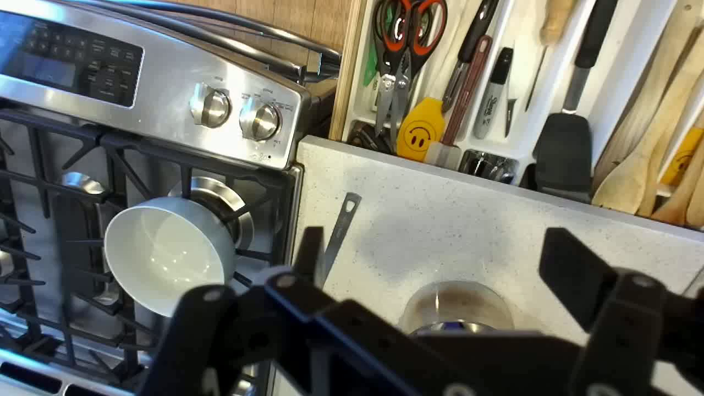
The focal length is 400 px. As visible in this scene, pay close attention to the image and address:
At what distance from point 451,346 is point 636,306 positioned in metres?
0.046

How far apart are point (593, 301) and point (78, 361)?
38.62 inches

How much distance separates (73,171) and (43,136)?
6.5 cm

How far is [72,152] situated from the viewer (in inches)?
23.94

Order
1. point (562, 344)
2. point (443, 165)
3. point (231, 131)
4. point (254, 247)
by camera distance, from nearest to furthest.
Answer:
1. point (562, 344)
2. point (231, 131)
3. point (443, 165)
4. point (254, 247)

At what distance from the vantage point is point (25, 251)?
71.7cm

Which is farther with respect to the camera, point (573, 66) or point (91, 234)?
point (91, 234)

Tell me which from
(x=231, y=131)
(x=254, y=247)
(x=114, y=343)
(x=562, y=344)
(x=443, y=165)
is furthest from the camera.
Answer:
(x=114, y=343)

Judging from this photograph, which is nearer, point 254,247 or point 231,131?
point 231,131

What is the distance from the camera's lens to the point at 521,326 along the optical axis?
0.599 meters

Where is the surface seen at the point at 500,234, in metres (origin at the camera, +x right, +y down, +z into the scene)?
(0.197, 0.047, 0.547)

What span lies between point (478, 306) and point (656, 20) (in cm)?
42.3

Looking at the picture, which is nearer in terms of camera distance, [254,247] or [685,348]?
[685,348]

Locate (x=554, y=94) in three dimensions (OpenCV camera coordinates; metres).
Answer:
(0.277, -0.147, 0.562)

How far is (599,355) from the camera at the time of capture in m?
0.079

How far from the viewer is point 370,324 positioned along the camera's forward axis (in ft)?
0.293

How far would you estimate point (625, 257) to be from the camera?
1.723 ft

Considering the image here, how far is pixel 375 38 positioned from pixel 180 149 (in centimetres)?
32.4

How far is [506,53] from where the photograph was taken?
564 millimetres

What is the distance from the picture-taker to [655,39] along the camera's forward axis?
0.501 meters

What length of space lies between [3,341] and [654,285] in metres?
1.080

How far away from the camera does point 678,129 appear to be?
521mm

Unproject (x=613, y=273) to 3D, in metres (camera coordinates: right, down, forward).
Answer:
(0.081, 0.023, 0.126)
